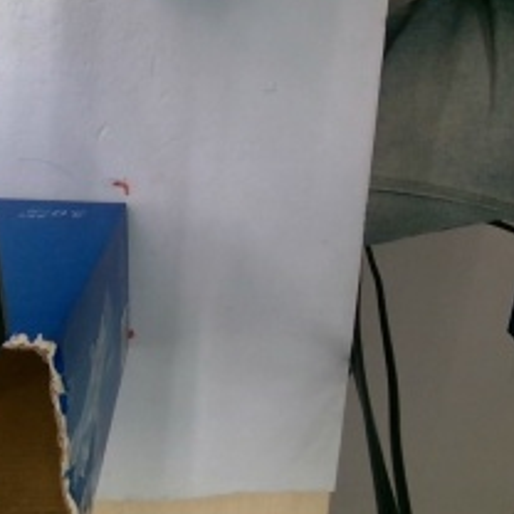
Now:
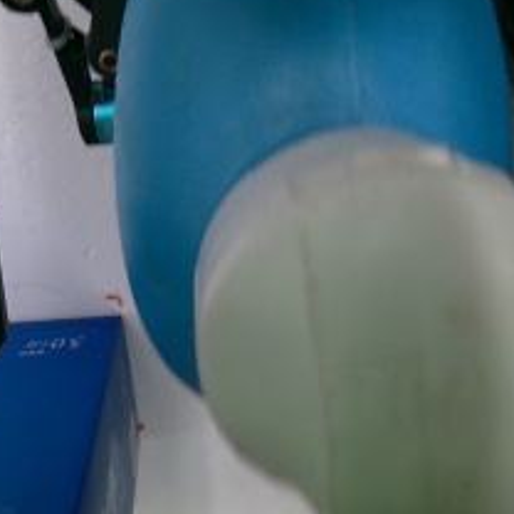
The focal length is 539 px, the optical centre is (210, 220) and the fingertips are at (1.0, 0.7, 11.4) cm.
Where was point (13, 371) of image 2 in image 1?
[11, 226]
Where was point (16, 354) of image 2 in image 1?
[14, 216]
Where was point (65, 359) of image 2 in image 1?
[65, 225]
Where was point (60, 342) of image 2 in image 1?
[62, 212]
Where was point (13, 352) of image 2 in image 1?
[12, 213]
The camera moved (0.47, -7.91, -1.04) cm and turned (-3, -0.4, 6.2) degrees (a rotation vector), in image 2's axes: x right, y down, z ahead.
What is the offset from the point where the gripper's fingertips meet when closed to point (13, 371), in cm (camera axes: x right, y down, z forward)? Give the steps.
In image 1: (11, 226)
Lens distortion: small
Without the rotation = (11, 226) rotated by (3, 0.4, -6.2) degrees = (16, 219)
Shift in y = 219 - 371 = -152 px
Pixels from centre = 219 - 220 = -1 px
Depth = (focal length * move down - pixels from centre * move ahead) / shift = (539 * (-7.91) - (-1) * (-1.04)) / (-152) = (-4263.49 - 1.04) / (-152) = -4264.53 / (-152) = 28.1 cm
Right of the camera = (x - centre x) * depth / focal length = (13 - 210) * 28.1 / 539 = -10.3 cm
Down from the camera = (y - centre y) * depth / focal length = (371 - 220) * 28.1 / 539 = 7.9 cm
Offset = (right, down, depth) - fingertips = (-10.3, 7.9, 28.1) - (1.0, 0.7, 11.4) = (-11.3, 7.2, 16.7) cm
Between the fingers? no
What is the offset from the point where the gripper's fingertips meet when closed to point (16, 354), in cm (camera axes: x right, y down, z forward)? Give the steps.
In image 1: (14, 216)
Lens distortion: small
Without the rotation = (14, 216) rotated by (3, 0.4, -6.2) degrees = (17, 209)
Shift in y = 209 - 354 = -145 px
Pixels from centre = 209 - 220 = -11 px
Depth = (focal length * move down - pixels from centre * move ahead) / shift = (539 * (-7.91) - (-11) * (-1.04)) / (-145) = (-4263.49 - 11.44) / (-145) = -4274.93 / (-145) = 29.5 cm
Right of the camera = (x - centre x) * depth / focal length = (16 - 210) * 29.5 / 539 = -10.6 cm
Down from the camera = (y - centre y) * depth / focal length = (354 - 220) * 29.5 / 539 = 7.3 cm
Offset = (right, down, depth) - fingertips = (-10.6, 7.3, 29.5) - (1.0, 0.7, 11.4) = (-11.6, 6.6, 18.1) cm
Between the fingers? no
